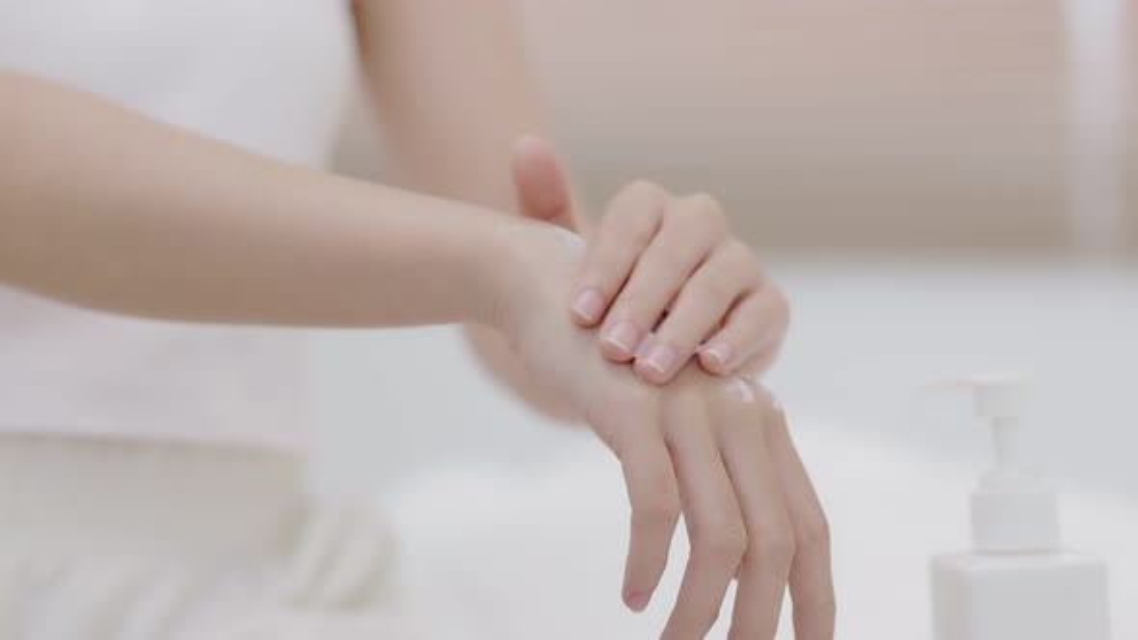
the pump nozzle at [1005, 484] depth estimate	80 centimeters.
nearer the camera, the spot at [413, 170] or the spot at [477, 247]	The spot at [477, 247].
the spot at [685, 253] range from camera	83 centimeters.
3D dist the spot at [477, 247] to the pump nozzle at [1005, 484]	19 centimeters.
the spot at [85, 172] camera range	81 centimeters.
